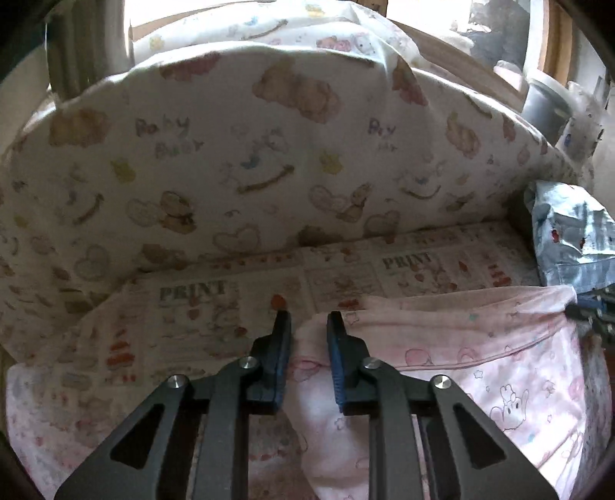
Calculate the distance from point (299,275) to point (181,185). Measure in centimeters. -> Roughly 9.6 cm.
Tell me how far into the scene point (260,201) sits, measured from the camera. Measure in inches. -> Roughly 5.7 in.
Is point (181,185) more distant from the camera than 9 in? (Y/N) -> N.
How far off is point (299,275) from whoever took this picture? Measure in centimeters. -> Roughly 15.9 cm.
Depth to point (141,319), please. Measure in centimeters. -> Roughly 12.4 cm.
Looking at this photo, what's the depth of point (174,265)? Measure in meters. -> Roughly 0.154 m.
